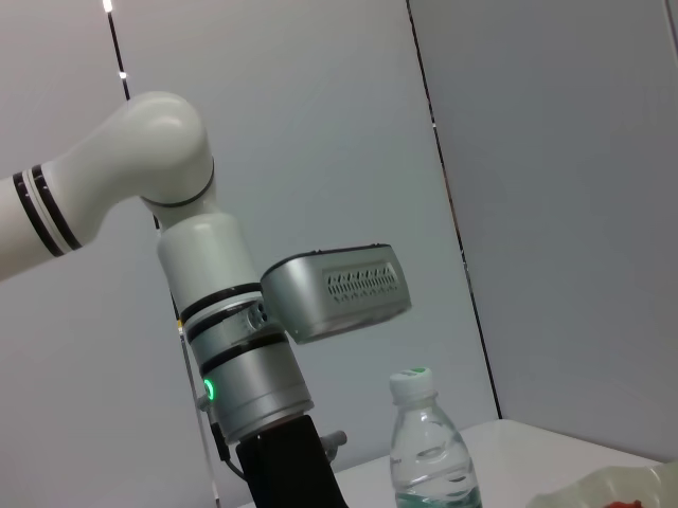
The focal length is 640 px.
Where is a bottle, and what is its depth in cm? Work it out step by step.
Position in the image: (431, 465)
Endpoints: (392, 447), (460, 435)
Size in the image = √((460 − 392)² + (447 − 435)²) = 69 px
Actual size ≈ 5.0 cm
Depth = focal length × actual size ÷ size in the image = 640 × 5.0 ÷ 69 = 46.4 cm
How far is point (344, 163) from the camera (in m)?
0.885
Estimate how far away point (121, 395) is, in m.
0.784
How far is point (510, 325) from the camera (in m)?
0.856
